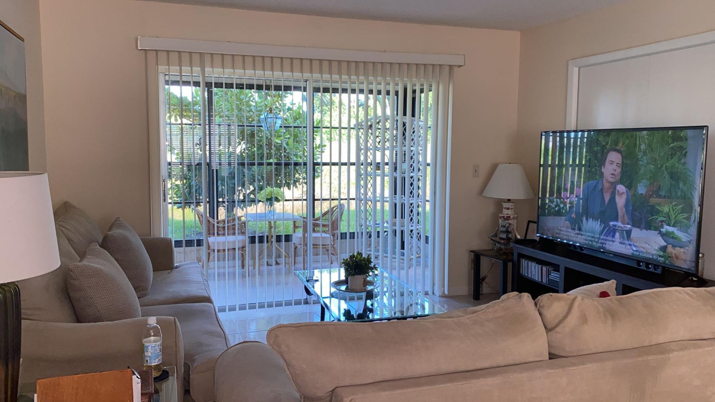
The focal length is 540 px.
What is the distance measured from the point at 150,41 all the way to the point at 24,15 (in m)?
0.85

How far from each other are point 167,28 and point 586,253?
356 centimetres

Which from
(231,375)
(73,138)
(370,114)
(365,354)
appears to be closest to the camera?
(365,354)

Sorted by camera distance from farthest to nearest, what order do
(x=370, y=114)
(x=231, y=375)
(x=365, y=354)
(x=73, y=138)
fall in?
(x=370, y=114) → (x=73, y=138) → (x=231, y=375) → (x=365, y=354)

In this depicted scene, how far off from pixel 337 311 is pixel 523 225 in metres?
2.57

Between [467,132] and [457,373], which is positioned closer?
[457,373]

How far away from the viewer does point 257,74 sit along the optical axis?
4285mm

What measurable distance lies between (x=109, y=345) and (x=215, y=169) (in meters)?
2.34

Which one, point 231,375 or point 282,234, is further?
point 282,234

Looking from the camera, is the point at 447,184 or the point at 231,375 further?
the point at 447,184

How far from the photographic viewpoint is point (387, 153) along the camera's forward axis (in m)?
4.70

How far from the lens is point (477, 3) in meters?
3.94

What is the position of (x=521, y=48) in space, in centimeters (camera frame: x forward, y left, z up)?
(496, -152, 141)

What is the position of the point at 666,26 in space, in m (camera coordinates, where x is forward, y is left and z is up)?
(3.56, -2.05, 1.16)

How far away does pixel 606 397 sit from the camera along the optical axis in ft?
4.73

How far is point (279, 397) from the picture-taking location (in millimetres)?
1473

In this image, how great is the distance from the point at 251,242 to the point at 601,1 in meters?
3.23

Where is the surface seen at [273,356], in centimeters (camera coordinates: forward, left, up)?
(180, 28, -52)

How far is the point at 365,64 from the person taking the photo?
14.9 ft

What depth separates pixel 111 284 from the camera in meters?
2.28

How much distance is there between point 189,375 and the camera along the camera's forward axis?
219cm

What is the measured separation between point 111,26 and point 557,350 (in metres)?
3.78

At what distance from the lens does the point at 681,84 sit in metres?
3.45
